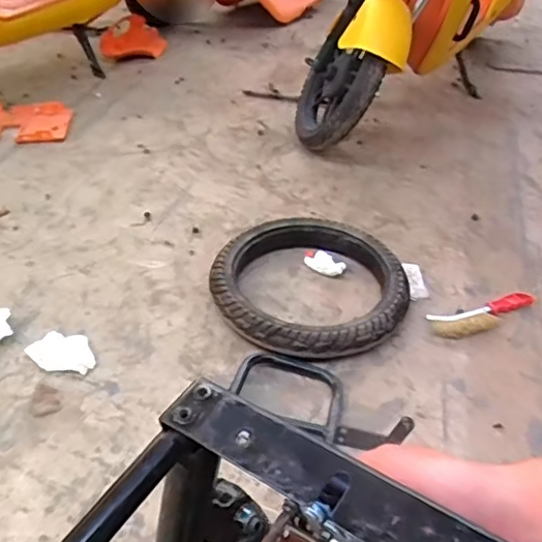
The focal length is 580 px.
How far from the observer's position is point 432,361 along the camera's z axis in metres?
0.989

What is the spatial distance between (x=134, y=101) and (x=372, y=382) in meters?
1.179

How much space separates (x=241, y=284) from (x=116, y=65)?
115.9 centimetres

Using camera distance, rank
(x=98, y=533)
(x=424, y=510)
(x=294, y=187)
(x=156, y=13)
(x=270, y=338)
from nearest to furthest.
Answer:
(x=424, y=510)
(x=98, y=533)
(x=270, y=338)
(x=294, y=187)
(x=156, y=13)

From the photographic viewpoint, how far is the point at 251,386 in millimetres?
926

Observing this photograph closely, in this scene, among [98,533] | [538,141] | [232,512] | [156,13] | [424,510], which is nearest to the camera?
[424,510]

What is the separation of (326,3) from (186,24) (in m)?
0.676

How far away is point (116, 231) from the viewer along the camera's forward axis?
47.76 inches

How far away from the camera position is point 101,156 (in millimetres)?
1461

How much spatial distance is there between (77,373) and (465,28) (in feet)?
4.035

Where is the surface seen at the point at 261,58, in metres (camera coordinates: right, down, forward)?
(-0.034, -0.736, 2.006)

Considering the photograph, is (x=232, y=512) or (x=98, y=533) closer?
(x=98, y=533)

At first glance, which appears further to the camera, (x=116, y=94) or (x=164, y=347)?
(x=116, y=94)

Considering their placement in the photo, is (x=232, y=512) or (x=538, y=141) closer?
(x=232, y=512)

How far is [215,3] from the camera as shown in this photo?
2.224 m

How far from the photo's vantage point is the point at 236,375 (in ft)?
3.107

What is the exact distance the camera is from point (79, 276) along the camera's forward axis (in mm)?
1109

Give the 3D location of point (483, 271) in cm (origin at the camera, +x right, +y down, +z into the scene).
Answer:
(42.9, 0.1, 117.0)

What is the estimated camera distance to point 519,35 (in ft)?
8.124

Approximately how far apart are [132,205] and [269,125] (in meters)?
0.538

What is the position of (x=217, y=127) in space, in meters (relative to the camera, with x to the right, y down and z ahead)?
(-0.148, -0.397, 1.605)

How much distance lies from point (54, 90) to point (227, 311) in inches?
45.88

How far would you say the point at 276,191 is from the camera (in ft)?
4.521
